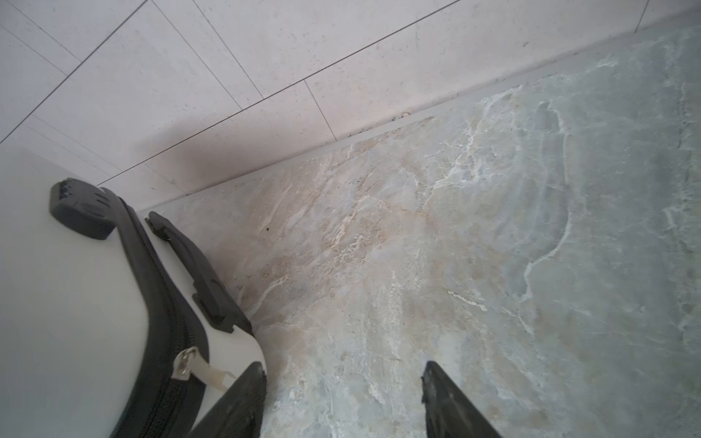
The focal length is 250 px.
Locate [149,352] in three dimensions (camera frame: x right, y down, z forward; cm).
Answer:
(-10.2, 5.9, 13.4)

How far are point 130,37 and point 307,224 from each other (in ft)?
0.882

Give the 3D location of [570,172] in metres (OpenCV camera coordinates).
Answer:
(0.177, -0.045, 0.187)

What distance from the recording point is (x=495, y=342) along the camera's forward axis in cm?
16.4

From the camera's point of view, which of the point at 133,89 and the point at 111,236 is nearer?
the point at 111,236

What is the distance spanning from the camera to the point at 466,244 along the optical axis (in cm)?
19.9

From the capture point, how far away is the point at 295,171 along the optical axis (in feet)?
1.116

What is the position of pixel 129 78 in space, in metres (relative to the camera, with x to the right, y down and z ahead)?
(-0.258, -0.184, 0.307)

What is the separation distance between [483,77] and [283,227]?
0.910ft

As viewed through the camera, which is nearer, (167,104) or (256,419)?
(256,419)

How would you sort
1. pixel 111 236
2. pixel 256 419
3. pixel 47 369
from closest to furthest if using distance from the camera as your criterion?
pixel 256 419, pixel 47 369, pixel 111 236

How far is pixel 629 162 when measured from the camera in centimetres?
17.3

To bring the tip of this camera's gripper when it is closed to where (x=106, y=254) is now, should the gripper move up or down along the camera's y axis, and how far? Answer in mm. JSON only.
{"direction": "up", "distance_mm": 39}

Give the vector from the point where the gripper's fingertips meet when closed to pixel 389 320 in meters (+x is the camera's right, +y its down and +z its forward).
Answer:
(0.043, 0.014, 0.107)

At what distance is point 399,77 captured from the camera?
11.05 inches

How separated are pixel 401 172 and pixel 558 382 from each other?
192 mm

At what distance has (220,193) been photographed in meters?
0.404

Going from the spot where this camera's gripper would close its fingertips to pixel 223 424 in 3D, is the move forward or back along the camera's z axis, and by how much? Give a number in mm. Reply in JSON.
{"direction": "back", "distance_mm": 31}

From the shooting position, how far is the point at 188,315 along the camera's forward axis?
6.69 inches

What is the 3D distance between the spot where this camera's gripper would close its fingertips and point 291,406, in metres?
0.145

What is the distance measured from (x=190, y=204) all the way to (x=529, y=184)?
1.569 ft

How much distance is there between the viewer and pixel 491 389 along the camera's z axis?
155 millimetres

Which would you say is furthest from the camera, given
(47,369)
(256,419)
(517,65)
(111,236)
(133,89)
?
(133,89)

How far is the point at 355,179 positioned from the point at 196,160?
11.67 inches

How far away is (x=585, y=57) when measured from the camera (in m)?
0.223

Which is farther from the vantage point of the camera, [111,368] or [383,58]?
[383,58]

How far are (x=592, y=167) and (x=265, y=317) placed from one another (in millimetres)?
303
